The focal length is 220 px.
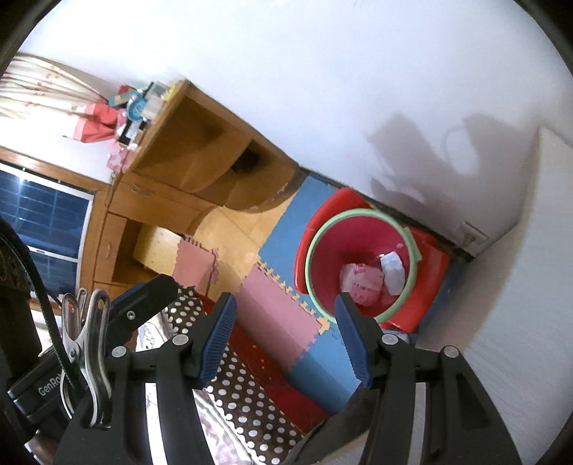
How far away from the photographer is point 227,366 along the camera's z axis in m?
0.739

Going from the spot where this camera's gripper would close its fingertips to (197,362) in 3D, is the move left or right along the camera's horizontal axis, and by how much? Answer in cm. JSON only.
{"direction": "left", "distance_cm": 3.3}

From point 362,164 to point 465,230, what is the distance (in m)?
0.327

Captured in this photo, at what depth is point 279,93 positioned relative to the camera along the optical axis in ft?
1.271

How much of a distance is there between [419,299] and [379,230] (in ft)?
0.726

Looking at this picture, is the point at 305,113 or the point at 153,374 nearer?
the point at 153,374

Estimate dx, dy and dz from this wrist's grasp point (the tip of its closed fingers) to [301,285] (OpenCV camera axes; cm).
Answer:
(2.9, 7.0, 37.8)

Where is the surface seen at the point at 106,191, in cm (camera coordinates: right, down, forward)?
(-134.8, -36.1, 121.1)

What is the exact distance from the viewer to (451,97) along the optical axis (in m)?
0.149

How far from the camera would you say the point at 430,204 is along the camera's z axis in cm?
47.8

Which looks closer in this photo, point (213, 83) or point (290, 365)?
point (213, 83)

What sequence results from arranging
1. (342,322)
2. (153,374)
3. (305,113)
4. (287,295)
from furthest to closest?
(287,295), (305,113), (342,322), (153,374)

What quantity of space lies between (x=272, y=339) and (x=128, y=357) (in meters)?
1.084

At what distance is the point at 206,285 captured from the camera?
1.424 meters

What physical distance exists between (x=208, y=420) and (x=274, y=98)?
999 mm

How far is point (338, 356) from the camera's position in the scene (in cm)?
84.0

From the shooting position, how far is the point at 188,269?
1590mm

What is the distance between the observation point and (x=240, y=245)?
1.314 m

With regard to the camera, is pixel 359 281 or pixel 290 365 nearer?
pixel 359 281

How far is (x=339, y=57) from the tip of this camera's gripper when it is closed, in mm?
281

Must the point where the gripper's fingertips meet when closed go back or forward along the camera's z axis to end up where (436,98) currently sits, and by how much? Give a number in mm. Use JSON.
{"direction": "forward", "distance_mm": 38}

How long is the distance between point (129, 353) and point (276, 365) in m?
1.098

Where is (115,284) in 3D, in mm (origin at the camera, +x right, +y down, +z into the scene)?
(-1348, 347, 1324)

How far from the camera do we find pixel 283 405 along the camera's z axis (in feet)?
2.246

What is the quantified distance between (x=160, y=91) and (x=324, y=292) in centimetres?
96.9

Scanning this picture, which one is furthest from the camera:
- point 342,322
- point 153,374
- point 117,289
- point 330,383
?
point 117,289

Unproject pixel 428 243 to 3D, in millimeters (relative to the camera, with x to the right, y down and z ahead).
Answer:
(406, 8, 547)
